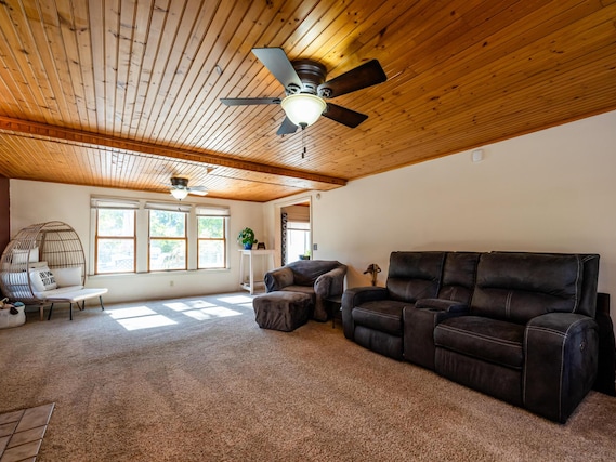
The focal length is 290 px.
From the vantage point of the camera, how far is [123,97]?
2355 mm

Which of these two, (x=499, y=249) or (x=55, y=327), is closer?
(x=499, y=249)

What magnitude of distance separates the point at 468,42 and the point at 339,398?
2570 millimetres

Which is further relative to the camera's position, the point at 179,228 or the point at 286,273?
the point at 179,228

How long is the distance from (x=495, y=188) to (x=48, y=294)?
6384mm

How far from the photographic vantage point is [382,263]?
465 cm

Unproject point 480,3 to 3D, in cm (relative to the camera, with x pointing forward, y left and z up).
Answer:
(148, -86, 114)

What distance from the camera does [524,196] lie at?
314 centimetres

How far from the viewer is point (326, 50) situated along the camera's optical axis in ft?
5.92

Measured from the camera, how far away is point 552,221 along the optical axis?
2944 millimetres

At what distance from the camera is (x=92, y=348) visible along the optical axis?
3.30 m

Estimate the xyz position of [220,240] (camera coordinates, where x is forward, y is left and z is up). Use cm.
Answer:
(733, 221, -25)

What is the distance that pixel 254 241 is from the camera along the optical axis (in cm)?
722

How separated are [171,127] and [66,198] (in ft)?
13.5

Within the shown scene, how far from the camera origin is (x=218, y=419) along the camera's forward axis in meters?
2.00

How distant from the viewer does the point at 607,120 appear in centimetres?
263

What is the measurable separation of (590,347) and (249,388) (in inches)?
103

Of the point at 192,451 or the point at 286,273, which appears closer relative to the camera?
the point at 192,451

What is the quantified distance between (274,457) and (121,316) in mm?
4248

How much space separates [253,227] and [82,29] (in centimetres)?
624

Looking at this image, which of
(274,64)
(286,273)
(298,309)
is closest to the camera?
(274,64)

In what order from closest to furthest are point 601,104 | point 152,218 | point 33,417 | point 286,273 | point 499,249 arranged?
point 33,417
point 601,104
point 499,249
point 286,273
point 152,218

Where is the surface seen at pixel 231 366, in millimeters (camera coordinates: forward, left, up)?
(2863, 757, -1327)
